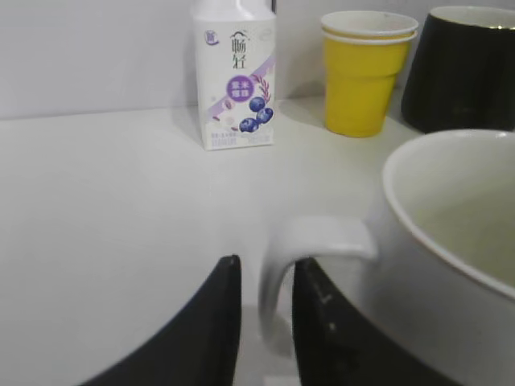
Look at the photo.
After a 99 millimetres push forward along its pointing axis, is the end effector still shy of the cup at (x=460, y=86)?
yes
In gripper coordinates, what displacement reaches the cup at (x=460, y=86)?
Move 0.148 metres to the right, 0.034 metres up and 0.205 metres forward.
